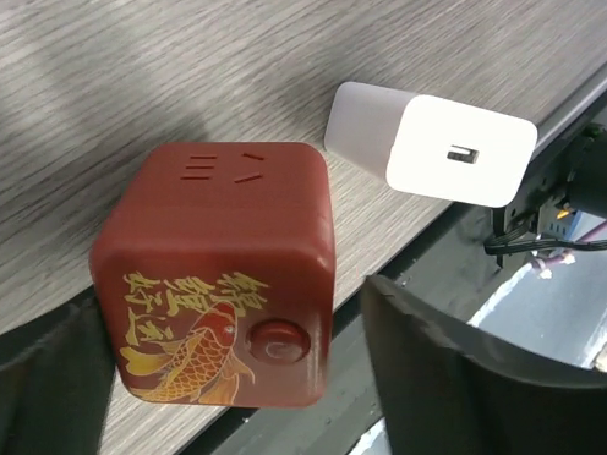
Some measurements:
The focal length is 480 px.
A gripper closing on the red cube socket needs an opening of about 5.3 cm.
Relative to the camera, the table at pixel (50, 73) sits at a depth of 13.0 cm.
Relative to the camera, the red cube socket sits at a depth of 10.3 cm.
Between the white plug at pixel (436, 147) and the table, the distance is 11.8 cm.
